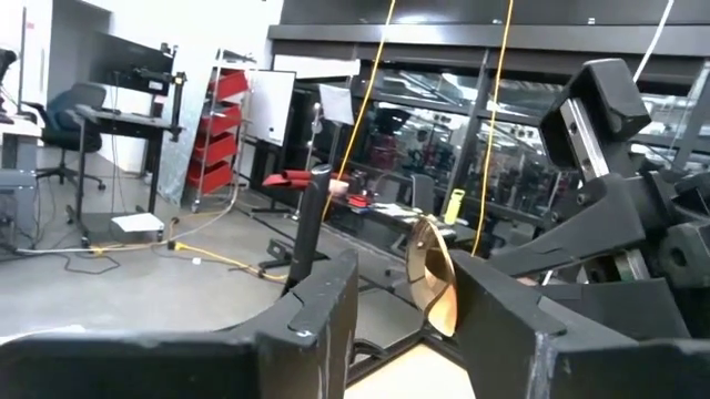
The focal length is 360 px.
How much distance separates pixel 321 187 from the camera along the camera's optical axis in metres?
2.248

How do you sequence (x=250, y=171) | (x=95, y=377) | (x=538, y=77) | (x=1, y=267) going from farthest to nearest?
(x=250, y=171)
(x=538, y=77)
(x=1, y=267)
(x=95, y=377)

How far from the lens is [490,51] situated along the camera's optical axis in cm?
329.6

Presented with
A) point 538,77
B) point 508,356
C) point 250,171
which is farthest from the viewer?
point 250,171

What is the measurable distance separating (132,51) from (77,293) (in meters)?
1.631

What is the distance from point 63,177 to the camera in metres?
3.566

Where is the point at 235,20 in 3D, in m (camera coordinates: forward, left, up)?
(3.943, 1.355, 2.023)

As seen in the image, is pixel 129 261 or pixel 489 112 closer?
pixel 129 261

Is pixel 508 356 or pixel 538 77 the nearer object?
pixel 508 356

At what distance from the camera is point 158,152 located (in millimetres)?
3325

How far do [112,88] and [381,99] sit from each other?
248.6cm

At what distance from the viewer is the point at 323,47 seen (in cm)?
419.8

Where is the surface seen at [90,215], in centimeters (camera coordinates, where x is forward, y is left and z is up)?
(295.6, 222.7, -10.3)

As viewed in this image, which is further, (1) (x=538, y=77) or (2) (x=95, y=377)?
(1) (x=538, y=77)

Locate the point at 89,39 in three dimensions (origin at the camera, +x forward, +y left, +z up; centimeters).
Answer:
(226.0, 171.2, 104.4)

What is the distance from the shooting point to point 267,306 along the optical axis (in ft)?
8.000

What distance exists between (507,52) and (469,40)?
362mm

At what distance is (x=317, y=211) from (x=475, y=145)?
191.4 cm

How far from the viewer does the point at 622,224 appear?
13.5 cm

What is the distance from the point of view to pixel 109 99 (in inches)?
108.16

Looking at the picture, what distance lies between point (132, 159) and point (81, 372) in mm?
4505

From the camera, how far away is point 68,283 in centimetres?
218.2

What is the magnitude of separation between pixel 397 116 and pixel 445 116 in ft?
1.731
